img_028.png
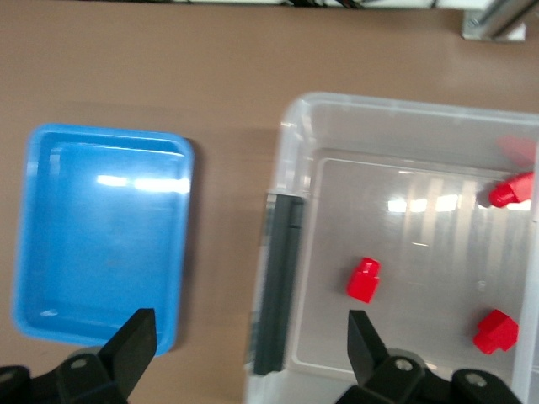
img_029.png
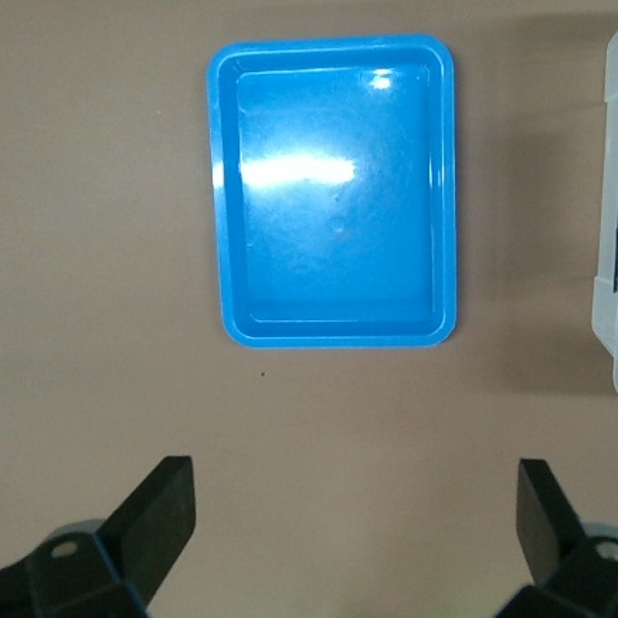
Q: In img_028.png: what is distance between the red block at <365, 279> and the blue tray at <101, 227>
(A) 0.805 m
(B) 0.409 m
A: (B)
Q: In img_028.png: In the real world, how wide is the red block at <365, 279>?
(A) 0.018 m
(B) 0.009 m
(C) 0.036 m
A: (C)
